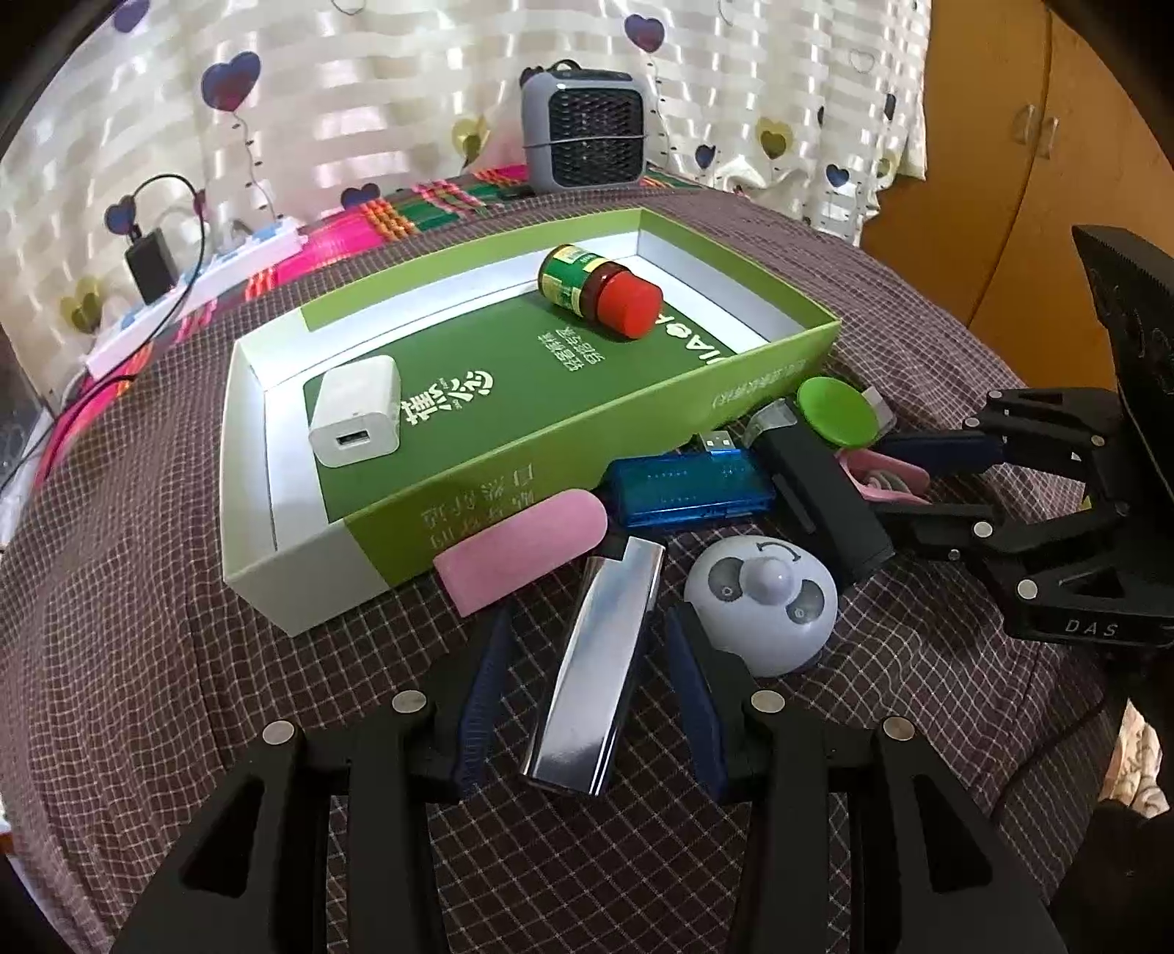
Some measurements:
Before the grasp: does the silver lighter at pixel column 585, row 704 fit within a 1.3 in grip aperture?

Yes

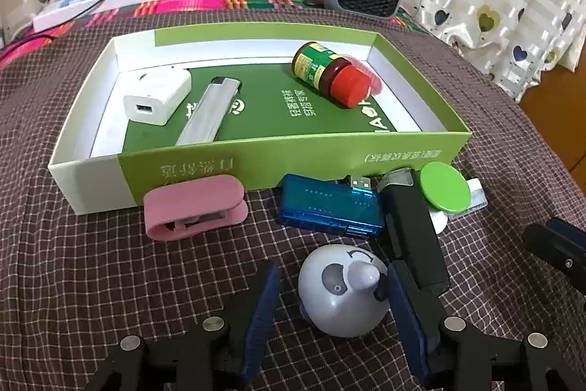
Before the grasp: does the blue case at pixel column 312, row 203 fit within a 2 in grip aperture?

Yes

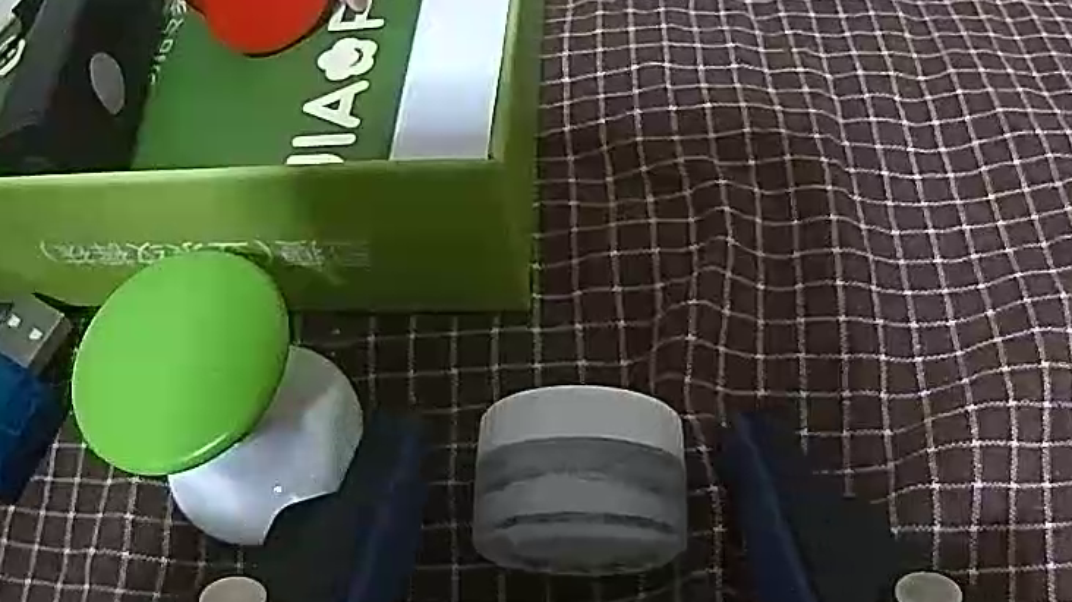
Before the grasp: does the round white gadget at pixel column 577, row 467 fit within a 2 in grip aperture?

Yes

